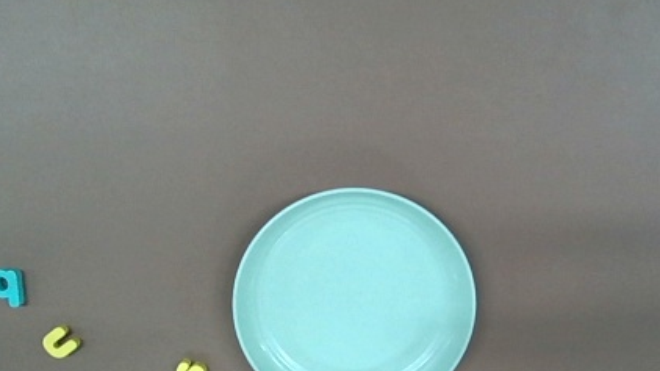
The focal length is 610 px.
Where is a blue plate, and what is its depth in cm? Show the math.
Position in the image: (355, 287)
Opposite edges: (233, 303), (474, 303)
Size in pixels = 474 − 233 = 241 px
True size ≈ 19.7 cm
Distance = focal length × true size / size in pixels = 610 × 19.7 / 241 = 49.9 cm
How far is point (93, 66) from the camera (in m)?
0.463
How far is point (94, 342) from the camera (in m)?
0.516
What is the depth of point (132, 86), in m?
0.468
